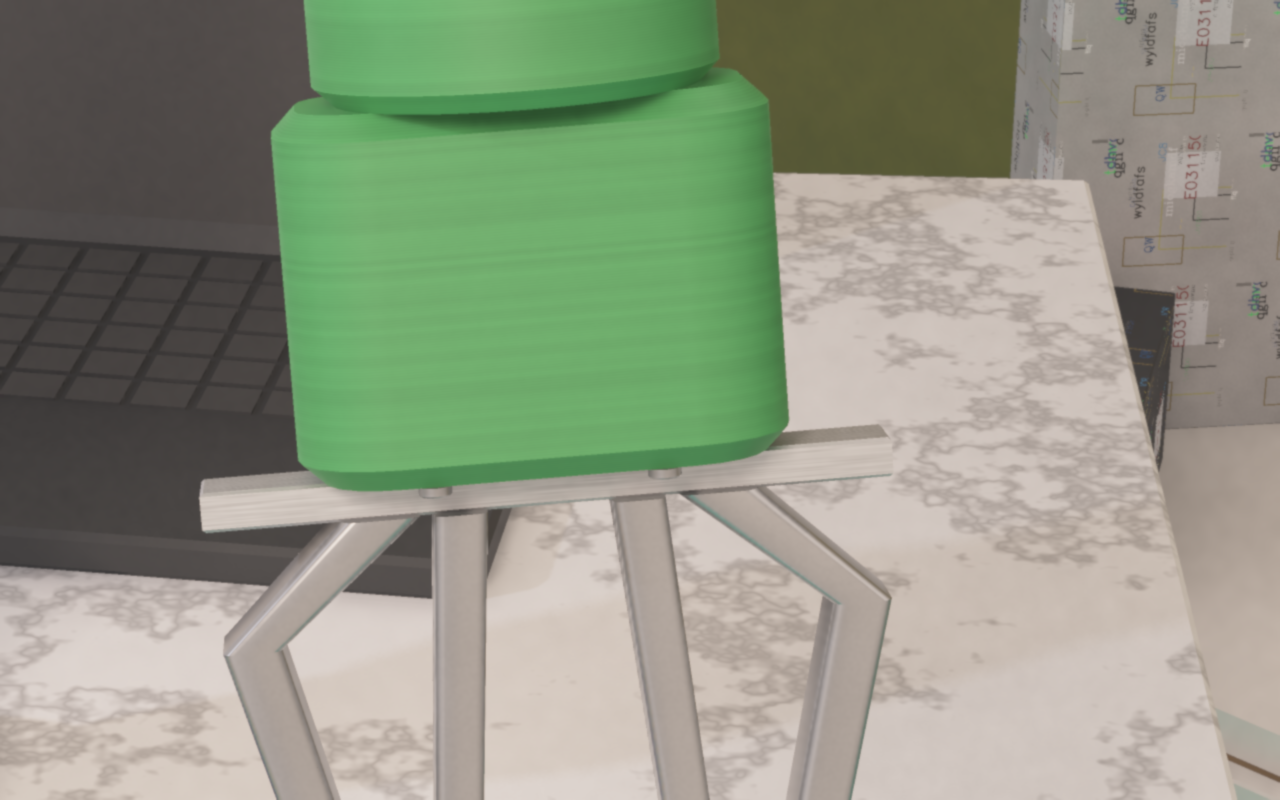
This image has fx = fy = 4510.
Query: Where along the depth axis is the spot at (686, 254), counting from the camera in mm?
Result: Roughly 657 millimetres from the viewpoint.
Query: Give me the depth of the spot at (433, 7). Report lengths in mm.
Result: Estimated at 641 millimetres.
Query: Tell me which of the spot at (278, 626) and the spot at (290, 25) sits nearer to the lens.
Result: I'd say the spot at (278, 626).
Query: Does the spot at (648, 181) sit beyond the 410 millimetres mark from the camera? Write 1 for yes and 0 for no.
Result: 1
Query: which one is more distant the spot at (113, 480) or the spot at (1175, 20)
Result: The spot at (1175, 20), by depth.
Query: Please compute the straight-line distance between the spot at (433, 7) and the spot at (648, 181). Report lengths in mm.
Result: Roughly 41 millimetres.
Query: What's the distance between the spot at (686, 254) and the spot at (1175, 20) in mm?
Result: Roughly 1173 millimetres in a straight line.
